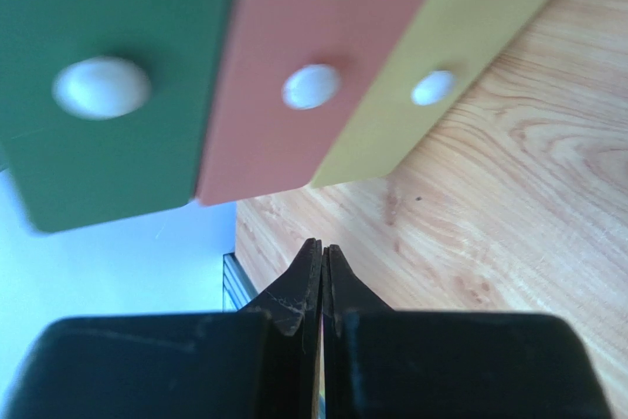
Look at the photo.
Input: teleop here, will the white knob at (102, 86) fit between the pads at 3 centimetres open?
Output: Yes.
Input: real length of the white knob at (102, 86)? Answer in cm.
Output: 2.8 centimetres.
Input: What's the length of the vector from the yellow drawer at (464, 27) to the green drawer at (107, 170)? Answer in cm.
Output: 15.8 centimetres.
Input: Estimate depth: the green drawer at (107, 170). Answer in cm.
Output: 14.6 centimetres.
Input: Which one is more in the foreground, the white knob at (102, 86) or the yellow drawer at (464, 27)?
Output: The white knob.
